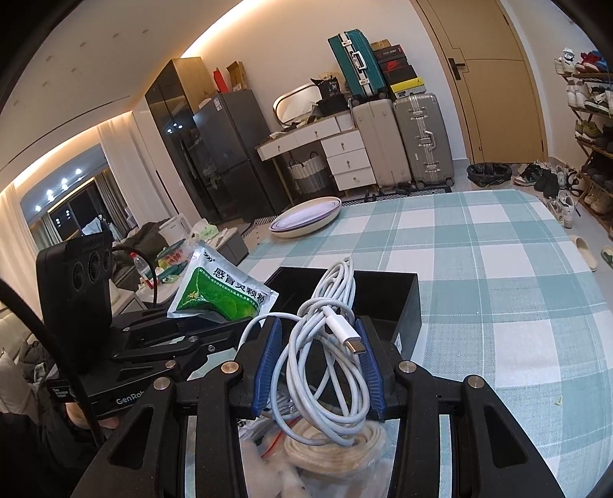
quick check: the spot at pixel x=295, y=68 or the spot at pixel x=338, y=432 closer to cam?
the spot at pixel x=338, y=432
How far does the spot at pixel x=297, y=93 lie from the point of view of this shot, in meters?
1.85 meters
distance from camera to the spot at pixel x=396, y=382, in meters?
0.07 meters
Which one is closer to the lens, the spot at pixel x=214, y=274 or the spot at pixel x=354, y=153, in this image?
the spot at pixel x=214, y=274
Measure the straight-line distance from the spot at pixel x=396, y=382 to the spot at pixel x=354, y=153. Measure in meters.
1.92 meters
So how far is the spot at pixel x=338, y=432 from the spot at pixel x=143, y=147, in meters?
3.95 meters
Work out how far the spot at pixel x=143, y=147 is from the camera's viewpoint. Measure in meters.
2.44 meters
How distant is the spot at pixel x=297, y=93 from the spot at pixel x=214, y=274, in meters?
2.39 meters
